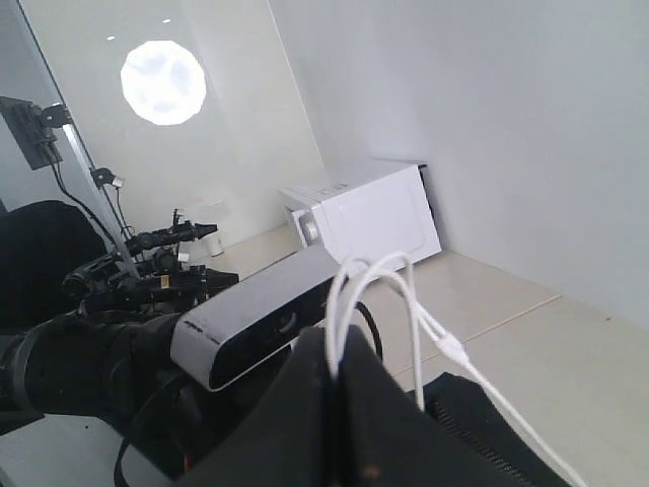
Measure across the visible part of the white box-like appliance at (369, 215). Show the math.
Physical span ≈ 35.0 cm
Edges: (298, 234), (427, 200)
Apparent span = sqrt((427 - 298)^2 + (234 - 200)^2) = 133 px
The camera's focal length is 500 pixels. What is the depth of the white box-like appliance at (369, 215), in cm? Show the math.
Distance from the camera = focal length * physical span / apparent span = 500 * 35.0 / 133 = 131.6 cm
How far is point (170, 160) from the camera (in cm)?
209.8
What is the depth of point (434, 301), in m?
1.091
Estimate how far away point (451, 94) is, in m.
1.066
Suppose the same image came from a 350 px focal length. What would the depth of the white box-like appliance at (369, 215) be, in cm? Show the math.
Distance from the camera = focal length * physical span / apparent span = 350 * 35.0 / 133 = 92.1 cm
